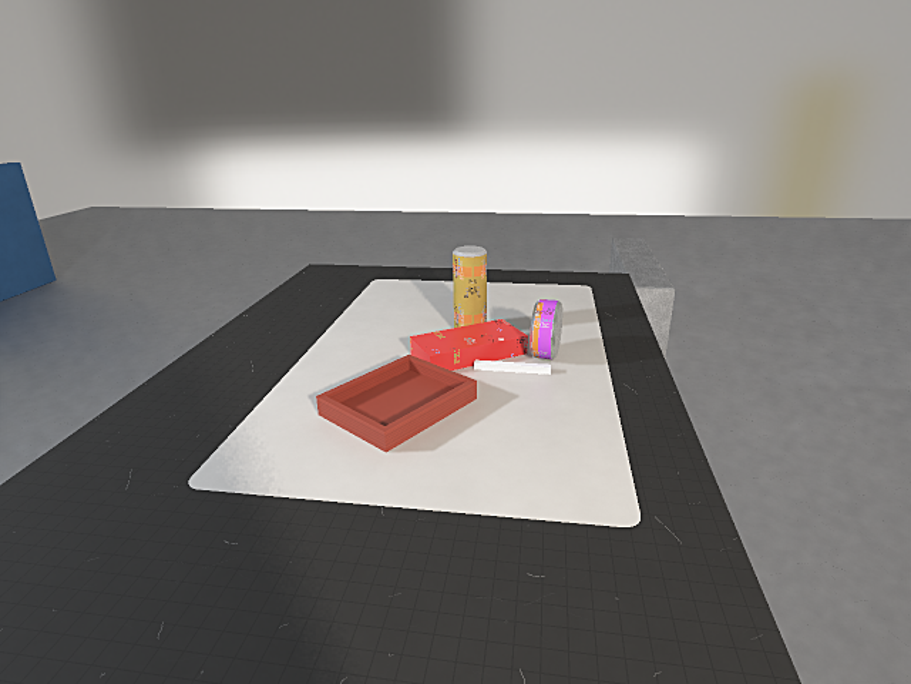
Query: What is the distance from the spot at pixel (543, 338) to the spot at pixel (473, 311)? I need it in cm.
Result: 15
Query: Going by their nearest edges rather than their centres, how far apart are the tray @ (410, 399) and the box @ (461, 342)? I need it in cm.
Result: 1
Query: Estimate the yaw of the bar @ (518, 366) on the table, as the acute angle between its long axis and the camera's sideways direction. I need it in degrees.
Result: 10
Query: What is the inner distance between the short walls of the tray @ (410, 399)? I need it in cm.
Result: 14
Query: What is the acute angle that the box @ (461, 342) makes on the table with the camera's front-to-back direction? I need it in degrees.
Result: 65
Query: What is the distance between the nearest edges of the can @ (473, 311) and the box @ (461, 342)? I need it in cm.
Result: 2
